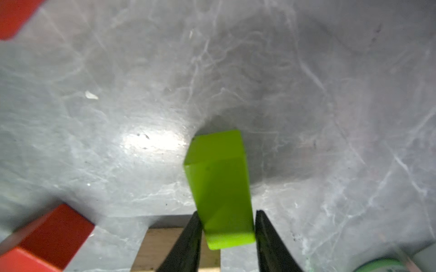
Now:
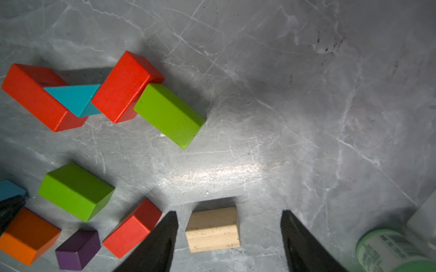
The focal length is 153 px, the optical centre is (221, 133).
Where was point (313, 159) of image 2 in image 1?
[350, 178]
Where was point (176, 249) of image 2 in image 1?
[121, 269]
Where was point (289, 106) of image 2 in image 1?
[352, 87]
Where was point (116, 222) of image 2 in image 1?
[5, 233]
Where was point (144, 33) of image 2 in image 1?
out of view
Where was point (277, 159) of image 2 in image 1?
[300, 171]
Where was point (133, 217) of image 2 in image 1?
[18, 249]
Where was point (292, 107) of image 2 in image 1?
[355, 91]
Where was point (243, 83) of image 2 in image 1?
[286, 16]
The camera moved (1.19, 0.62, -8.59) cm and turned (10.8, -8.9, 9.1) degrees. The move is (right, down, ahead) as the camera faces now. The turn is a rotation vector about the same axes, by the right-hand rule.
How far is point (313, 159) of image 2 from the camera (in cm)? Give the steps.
In image 1: (350, 178)
Lens distortion: small
Corrected for the turn = (350, 178) rotated by (-10.8, 8.9, -9.1) degrees = (420, 193)
Parallax in x = 420 - 313 = 107 px
Pixels from centre = 420 - 221 = 199 px
Depth = (focal length * move right - pixels from centre * move ahead) / parallax = (153 * 1.19 - 199 * (-8.59)) / 107 = (182.07 - (-1709.41)) / 107 = 1891.48 / 107 = 17.7 cm
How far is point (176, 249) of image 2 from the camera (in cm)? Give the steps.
In image 1: (121, 269)
Lens distortion: small, but non-square pixels can throw off triangulation
Depth ~ 21.8 cm
